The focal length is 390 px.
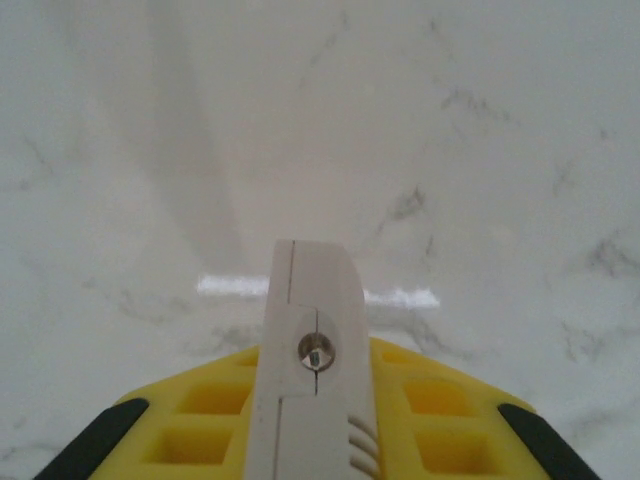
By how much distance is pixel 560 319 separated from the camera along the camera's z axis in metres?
0.167

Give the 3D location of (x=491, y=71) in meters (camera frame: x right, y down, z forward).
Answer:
(0.055, -0.053, 0.123)

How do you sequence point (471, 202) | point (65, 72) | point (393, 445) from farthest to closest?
1. point (471, 202)
2. point (65, 72)
3. point (393, 445)

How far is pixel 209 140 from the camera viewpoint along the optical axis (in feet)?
0.401

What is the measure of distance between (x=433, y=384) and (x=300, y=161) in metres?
0.082

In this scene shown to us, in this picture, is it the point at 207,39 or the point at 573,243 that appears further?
the point at 573,243

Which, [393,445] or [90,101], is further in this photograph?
[90,101]

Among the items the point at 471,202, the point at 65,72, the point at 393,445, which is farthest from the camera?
the point at 471,202

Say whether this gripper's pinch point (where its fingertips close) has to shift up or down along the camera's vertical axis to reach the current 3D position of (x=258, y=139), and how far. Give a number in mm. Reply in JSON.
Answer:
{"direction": "up", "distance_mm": 61}

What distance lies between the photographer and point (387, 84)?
12.1 centimetres

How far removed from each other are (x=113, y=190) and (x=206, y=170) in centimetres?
3.1

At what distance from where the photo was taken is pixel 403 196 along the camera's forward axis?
0.137m

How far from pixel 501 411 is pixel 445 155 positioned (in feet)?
0.300

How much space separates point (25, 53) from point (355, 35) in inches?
3.66

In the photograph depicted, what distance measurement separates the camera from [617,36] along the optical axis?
0.123m

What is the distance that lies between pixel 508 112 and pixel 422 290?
0.231 ft

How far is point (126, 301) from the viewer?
14.1 centimetres

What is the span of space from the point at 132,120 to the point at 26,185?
0.040 metres

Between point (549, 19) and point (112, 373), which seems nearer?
point (549, 19)

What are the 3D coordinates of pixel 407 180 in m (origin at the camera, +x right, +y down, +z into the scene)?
(0.031, -0.020, 0.135)

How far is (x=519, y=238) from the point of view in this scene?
0.487ft

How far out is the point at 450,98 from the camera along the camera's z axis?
12.5cm

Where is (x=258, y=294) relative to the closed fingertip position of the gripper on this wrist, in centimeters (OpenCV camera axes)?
(-2.3, -0.9, 5.1)

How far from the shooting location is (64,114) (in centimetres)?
11.5

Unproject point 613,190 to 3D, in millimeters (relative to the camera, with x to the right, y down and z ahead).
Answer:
(110, -18, 145)

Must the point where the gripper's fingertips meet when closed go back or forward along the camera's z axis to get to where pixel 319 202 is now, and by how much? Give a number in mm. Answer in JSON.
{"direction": "forward", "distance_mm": 39}

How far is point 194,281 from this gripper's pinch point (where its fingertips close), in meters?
0.066
